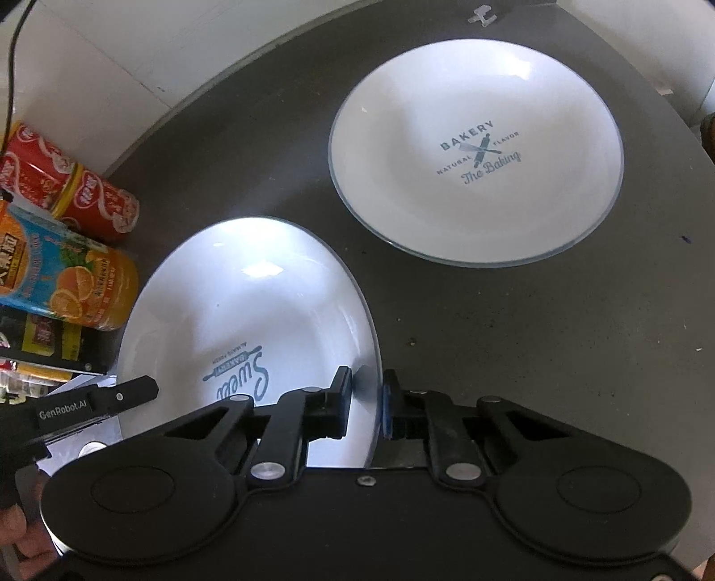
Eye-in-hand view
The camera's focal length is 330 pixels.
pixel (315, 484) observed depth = 5.3 cm.
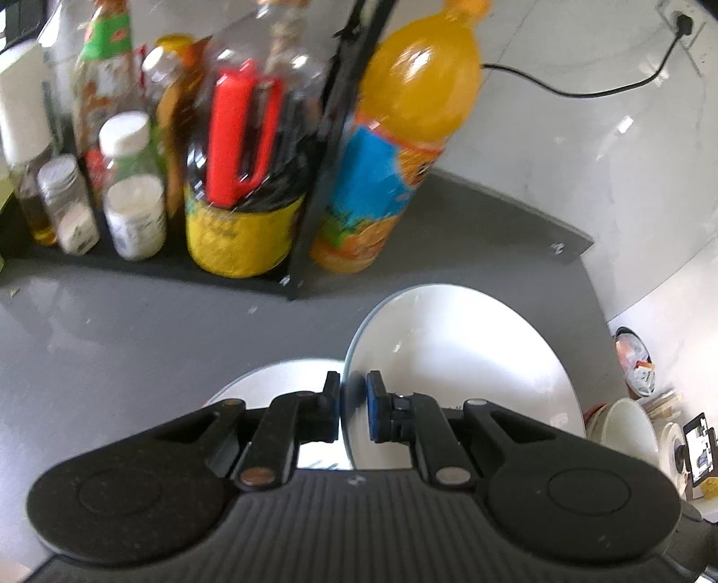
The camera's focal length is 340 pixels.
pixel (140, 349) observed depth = 24.0 cm.
